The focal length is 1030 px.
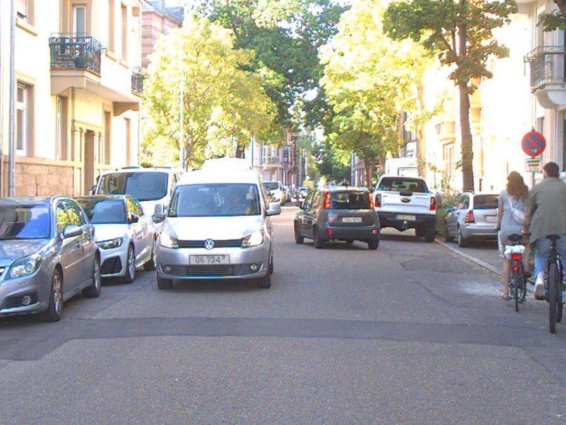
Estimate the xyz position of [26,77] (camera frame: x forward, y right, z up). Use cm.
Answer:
(2601, -660, 331)

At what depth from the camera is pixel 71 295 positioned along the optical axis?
12.8 meters

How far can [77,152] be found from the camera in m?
31.3

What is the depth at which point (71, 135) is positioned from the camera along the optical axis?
3081 cm

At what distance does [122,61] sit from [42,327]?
22.9 m

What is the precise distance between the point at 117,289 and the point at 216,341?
5.79 m

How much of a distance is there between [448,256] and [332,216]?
297 cm

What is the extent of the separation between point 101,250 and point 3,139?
400 inches

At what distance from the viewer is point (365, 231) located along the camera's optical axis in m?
25.5

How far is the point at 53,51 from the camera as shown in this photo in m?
28.5

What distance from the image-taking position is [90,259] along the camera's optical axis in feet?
45.4

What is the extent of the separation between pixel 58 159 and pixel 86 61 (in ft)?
9.37

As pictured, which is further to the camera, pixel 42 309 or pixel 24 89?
pixel 24 89

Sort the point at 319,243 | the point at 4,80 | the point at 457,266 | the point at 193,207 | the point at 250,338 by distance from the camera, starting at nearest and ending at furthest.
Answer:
the point at 250,338
the point at 193,207
the point at 457,266
the point at 4,80
the point at 319,243

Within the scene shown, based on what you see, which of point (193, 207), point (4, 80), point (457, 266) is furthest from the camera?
point (4, 80)

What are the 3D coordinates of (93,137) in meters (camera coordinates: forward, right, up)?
(33.82, -6.33, 2.38)

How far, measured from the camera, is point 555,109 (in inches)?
1312

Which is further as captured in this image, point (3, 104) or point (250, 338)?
point (3, 104)

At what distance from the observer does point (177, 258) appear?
15402 millimetres

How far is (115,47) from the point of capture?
32601mm

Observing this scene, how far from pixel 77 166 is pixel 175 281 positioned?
1617cm

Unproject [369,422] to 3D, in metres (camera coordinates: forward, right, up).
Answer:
(6.82, 0.56, -1.31)

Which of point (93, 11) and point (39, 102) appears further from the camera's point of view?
point (93, 11)
